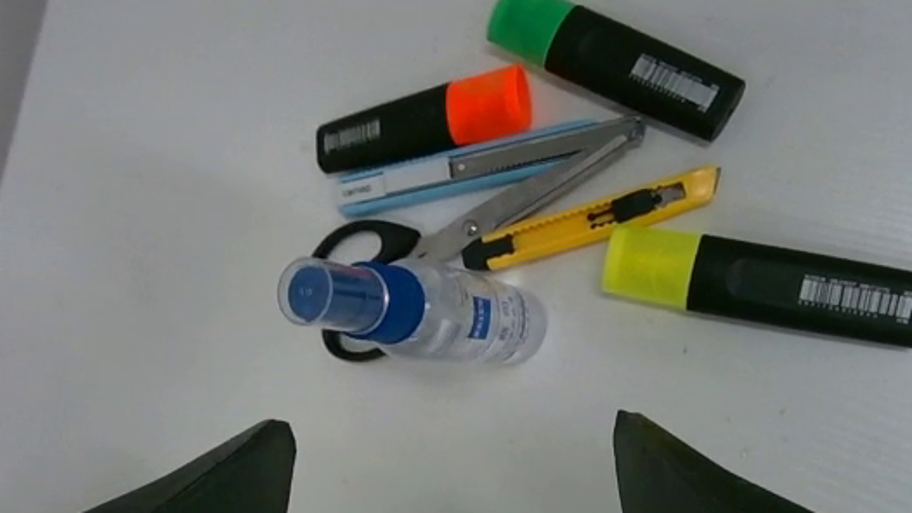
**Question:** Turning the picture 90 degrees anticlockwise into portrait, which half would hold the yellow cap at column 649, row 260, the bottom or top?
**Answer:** Top.

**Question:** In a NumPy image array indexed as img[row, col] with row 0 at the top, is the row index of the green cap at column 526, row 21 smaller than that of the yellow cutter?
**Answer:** Yes.

